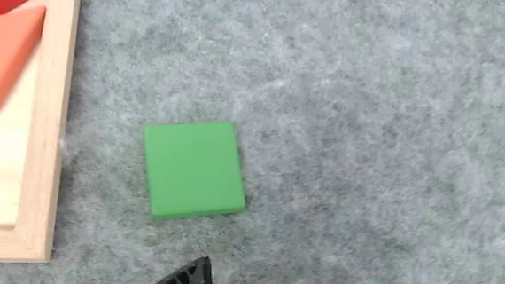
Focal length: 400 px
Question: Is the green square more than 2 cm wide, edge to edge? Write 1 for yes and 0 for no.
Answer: 1

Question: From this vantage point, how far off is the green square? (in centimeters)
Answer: 15.5 cm

